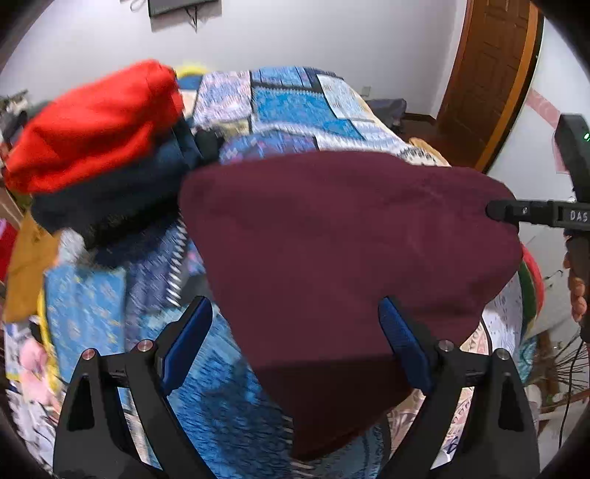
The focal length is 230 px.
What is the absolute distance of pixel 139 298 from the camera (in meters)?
0.235

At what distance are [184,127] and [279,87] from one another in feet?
1.490

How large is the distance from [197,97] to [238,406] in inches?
27.71

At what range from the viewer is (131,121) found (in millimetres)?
156

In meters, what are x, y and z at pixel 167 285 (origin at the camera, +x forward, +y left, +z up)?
(0.233, 0.151, -0.057)

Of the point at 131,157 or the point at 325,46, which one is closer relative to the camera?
the point at 131,157

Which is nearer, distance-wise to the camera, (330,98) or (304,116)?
(304,116)

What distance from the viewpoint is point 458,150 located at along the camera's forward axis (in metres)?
1.536

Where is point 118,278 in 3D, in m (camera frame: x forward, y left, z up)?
(0.242, 0.248, -0.057)

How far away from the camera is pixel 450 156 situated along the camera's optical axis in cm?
144.0

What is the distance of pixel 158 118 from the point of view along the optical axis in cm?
18.1

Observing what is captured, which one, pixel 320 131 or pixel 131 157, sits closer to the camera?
pixel 131 157

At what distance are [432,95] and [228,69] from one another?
5.906 feet

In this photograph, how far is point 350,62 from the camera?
3.957 feet

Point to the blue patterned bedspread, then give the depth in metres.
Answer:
[295,103], 0.554 metres

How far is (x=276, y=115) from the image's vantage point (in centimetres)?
50.5

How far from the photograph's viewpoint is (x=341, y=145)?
0.421 m

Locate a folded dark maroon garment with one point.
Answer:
(343, 258)

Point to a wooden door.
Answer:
[486, 73]

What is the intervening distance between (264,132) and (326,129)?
0.156m
